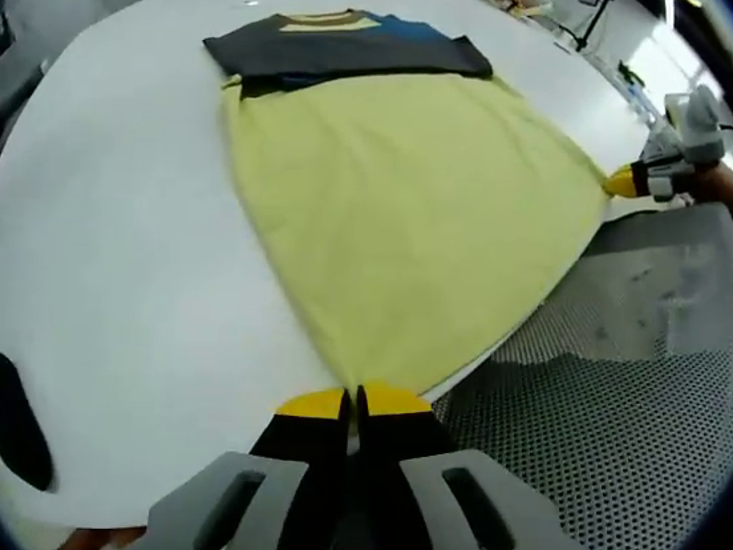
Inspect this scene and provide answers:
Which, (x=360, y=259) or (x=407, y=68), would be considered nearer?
(x=360, y=259)

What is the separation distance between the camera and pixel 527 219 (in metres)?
0.193

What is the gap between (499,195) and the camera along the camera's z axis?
0.195 m

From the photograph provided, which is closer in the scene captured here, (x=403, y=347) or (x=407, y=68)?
(x=403, y=347)

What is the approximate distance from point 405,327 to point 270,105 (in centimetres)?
18.9

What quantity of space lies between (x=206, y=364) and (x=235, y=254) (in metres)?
0.061

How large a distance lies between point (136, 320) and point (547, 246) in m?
0.282

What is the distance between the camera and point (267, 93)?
0.612ft

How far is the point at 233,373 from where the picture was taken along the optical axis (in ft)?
0.392

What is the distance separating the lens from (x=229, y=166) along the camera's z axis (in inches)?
6.22

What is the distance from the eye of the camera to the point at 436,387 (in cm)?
14.0

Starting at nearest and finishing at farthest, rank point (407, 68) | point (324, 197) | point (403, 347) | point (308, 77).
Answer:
point (403, 347) < point (324, 197) < point (308, 77) < point (407, 68)

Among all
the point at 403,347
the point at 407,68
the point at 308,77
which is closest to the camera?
the point at 403,347

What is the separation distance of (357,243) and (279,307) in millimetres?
55

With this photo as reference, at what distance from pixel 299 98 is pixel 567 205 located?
26.1cm

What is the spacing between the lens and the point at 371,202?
16.7 cm

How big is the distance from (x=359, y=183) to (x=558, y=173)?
0.221 metres

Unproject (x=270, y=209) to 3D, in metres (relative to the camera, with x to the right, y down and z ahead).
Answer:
(-0.055, -0.038, 0.153)

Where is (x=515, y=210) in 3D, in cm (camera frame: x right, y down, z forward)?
(11.6, -4.8, 19.3)

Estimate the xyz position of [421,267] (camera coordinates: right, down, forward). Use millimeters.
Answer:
(31, -4, 159)

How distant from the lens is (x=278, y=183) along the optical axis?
160 mm

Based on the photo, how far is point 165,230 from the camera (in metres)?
0.135
